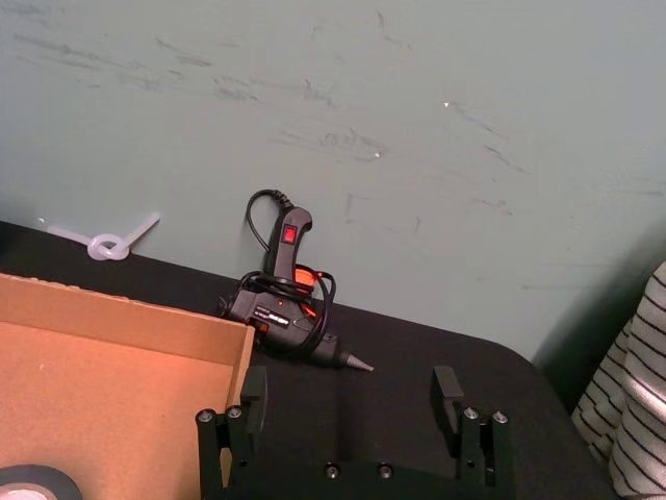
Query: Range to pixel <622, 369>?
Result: About 0.362 m
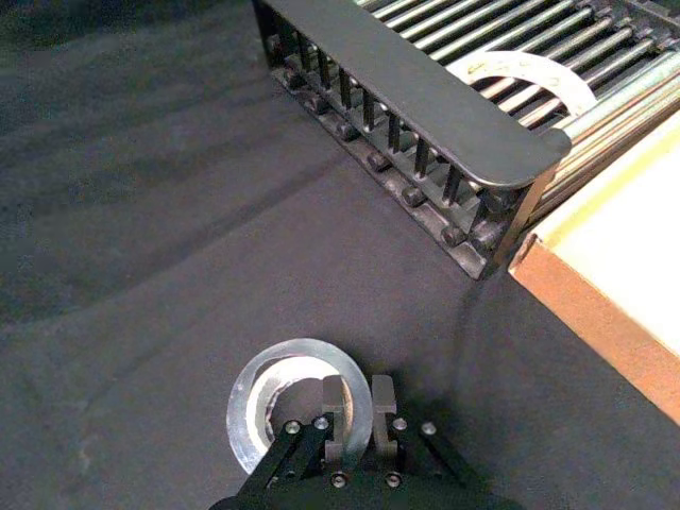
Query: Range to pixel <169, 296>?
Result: About 0.224 m
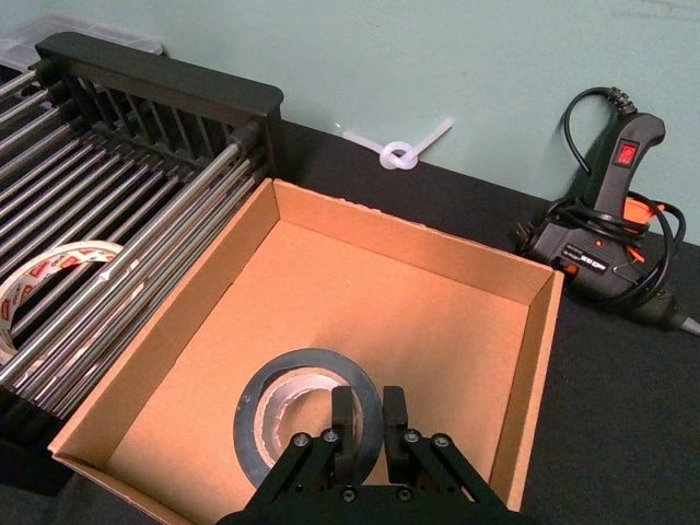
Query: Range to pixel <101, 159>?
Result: About 0.361 m
